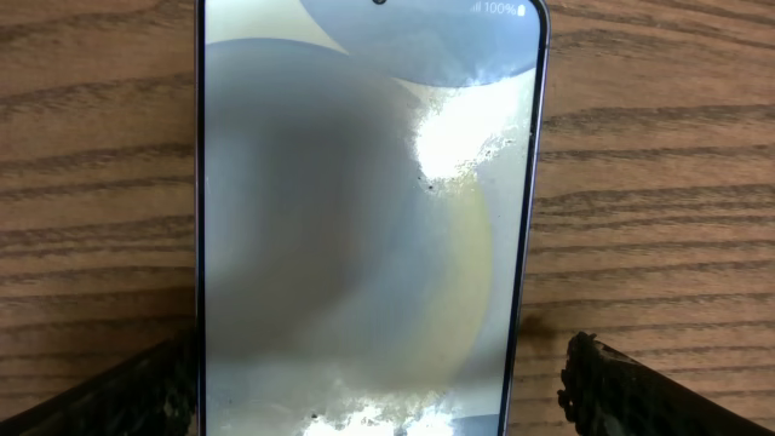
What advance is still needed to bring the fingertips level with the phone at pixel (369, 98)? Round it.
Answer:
Approximately 2 centimeters
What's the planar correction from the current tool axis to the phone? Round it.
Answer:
Left by 0 centimeters; up by 6 centimeters
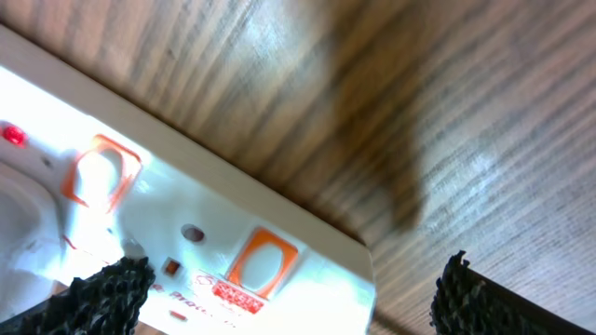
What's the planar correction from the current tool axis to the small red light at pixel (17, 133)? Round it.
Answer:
Left by 7 centimeters; up by 5 centimeters
